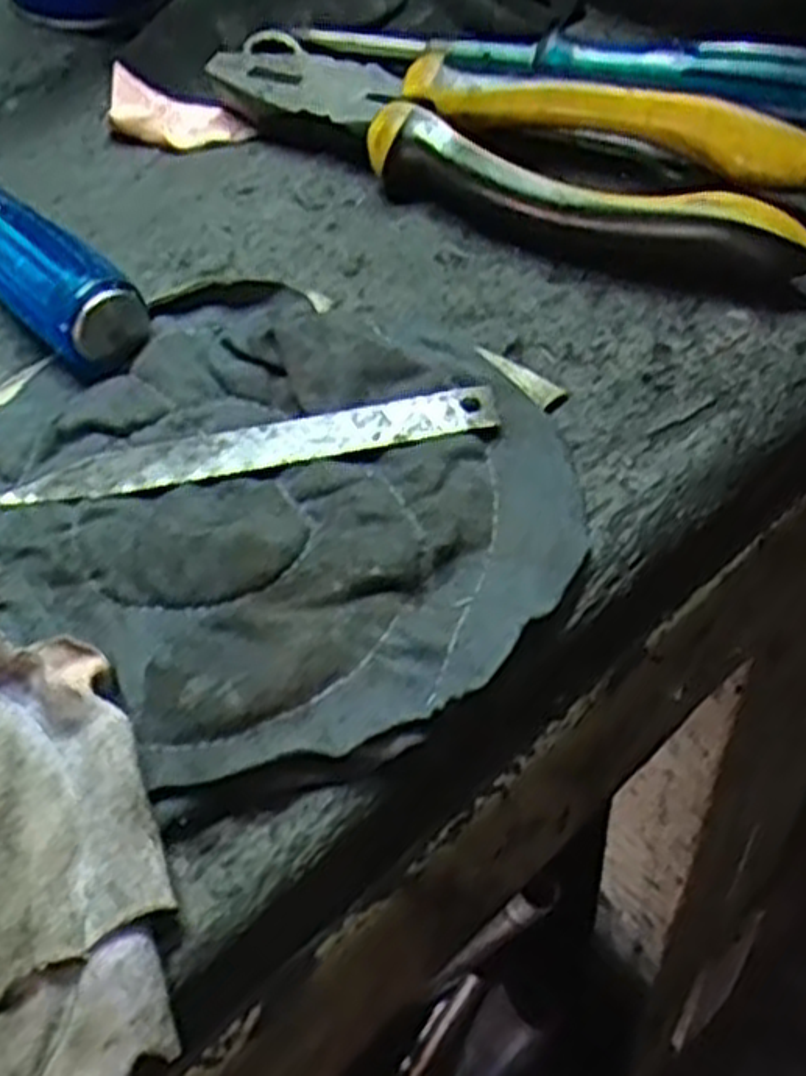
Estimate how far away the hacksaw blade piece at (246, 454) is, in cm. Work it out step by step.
Edges: (0, 495), (493, 404)
Real span ≈ 12.5 cm
Span in pixels = √((493 − 0)² + (495 − 404)²) = 501 px
Focal length ≈ 1100 px
Depth = focal length × real span ÷ span in pixels = 1100 × 12.5 ÷ 501 = 27.4 cm
